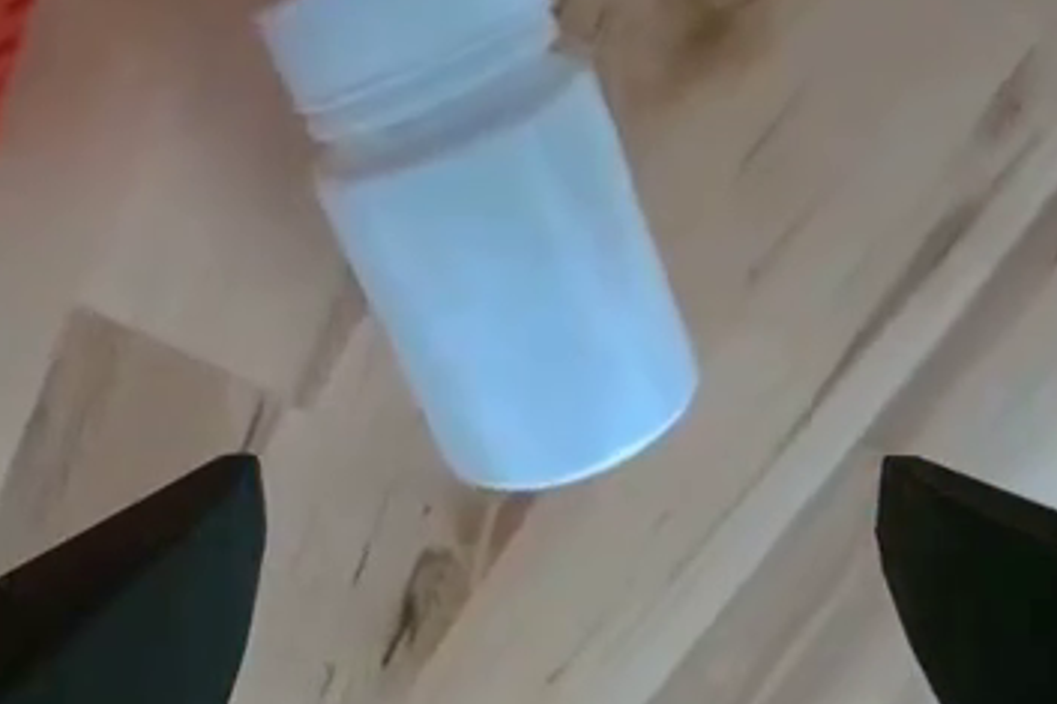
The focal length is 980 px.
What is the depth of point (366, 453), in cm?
17.7
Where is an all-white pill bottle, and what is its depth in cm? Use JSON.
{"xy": [477, 298], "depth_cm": 12.3}
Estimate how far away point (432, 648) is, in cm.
19.6
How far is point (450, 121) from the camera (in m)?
0.117
